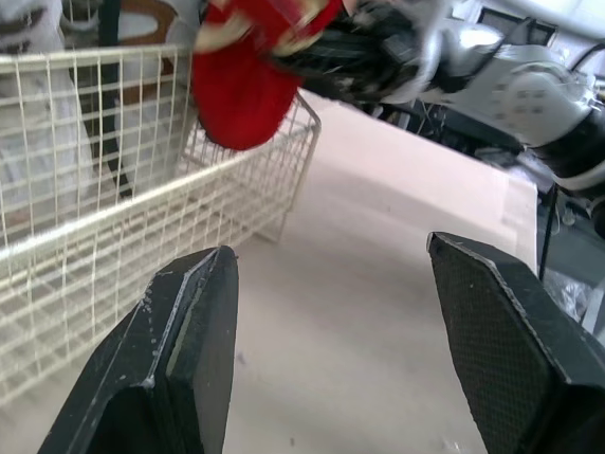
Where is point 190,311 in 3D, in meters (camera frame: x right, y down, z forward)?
(-0.018, 0.014, 0.066)

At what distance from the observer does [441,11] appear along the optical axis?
0.250 m

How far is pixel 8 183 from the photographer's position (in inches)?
7.98

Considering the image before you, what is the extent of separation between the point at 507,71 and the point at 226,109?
0.666 ft

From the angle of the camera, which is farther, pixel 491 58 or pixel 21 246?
pixel 491 58

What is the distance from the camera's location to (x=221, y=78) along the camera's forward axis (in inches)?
9.15

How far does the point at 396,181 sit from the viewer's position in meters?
0.506

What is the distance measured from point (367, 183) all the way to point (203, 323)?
43.0 centimetres

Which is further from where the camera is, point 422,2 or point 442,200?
point 442,200

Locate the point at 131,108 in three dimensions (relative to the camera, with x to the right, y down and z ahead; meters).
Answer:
(-0.098, -0.068, 0.238)

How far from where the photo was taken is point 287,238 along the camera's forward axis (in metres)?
0.345

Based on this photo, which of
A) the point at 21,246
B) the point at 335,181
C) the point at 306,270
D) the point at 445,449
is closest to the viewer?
the point at 21,246

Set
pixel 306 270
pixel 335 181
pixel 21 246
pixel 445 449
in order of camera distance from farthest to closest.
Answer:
pixel 335 181 > pixel 306 270 > pixel 445 449 > pixel 21 246

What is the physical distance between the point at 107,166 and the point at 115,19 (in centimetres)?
8.2

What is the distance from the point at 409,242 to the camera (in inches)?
15.47

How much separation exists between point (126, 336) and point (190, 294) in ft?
0.039

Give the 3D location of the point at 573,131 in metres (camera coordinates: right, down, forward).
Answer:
(0.198, -0.070, 0.309)

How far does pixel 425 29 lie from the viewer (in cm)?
26.0

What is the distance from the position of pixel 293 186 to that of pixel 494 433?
315 mm

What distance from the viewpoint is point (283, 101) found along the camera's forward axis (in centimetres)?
24.9

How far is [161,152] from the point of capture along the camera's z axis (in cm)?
27.4

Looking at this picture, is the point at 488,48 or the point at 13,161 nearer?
the point at 13,161

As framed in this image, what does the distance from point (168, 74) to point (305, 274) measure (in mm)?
165
